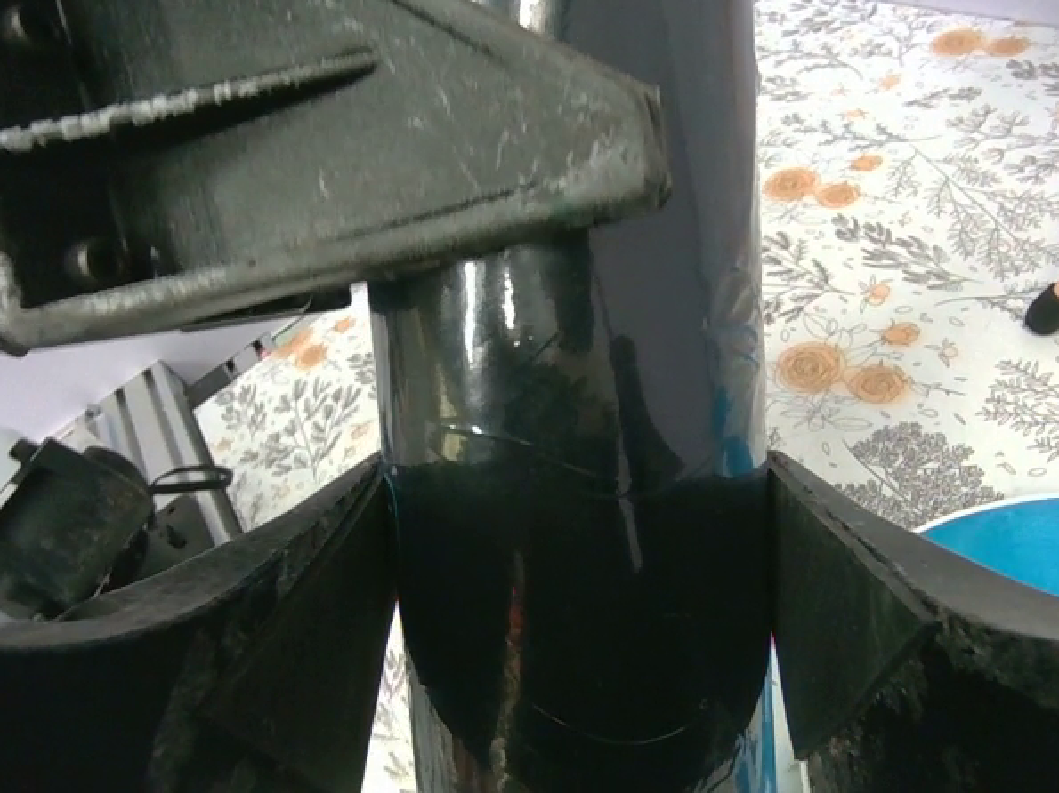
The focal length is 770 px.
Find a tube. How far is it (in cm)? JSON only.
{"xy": [573, 447], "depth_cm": 10.9}
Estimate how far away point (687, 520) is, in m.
0.114
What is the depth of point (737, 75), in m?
0.113
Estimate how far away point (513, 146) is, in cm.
9.5
